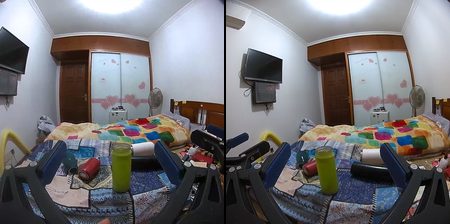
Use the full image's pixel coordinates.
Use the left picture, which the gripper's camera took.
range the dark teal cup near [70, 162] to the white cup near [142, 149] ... 36 cm
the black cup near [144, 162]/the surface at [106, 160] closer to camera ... The black cup near [144, 162]
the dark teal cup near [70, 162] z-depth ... 40 cm
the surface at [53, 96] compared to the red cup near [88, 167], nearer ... The red cup near [88, 167]
